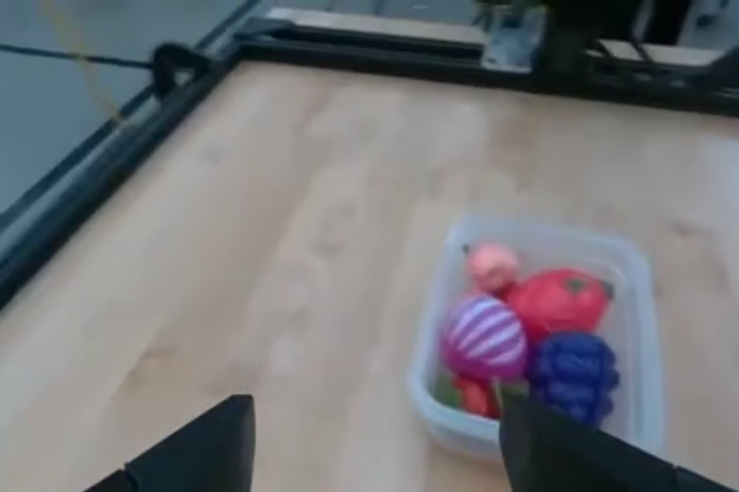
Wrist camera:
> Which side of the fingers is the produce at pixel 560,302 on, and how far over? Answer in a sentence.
I need to move sideways to line up with the produce at pixel 560,302, and the move is 12.6 centimetres right.
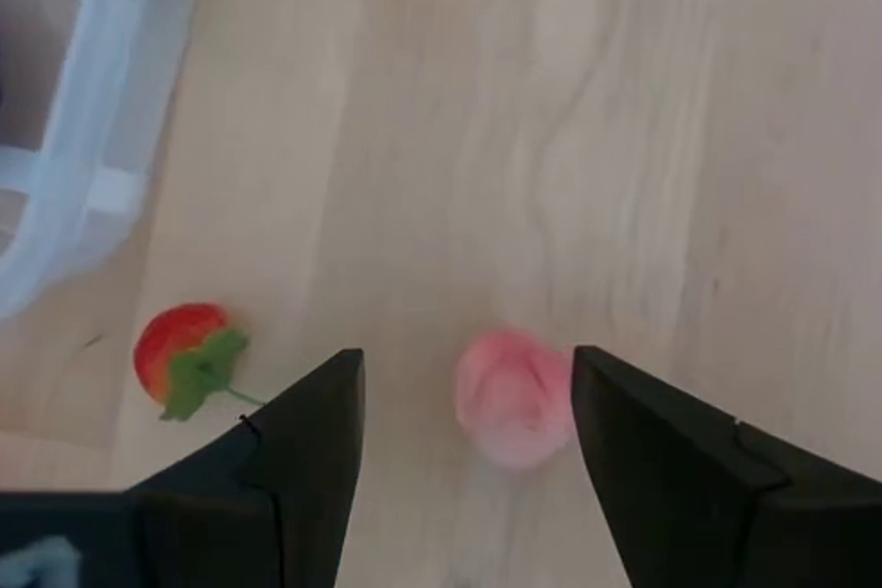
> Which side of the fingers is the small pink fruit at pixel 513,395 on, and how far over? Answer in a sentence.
I need to move sideways to line up with the small pink fruit at pixel 513,395, and the move is 1.2 centimetres right.
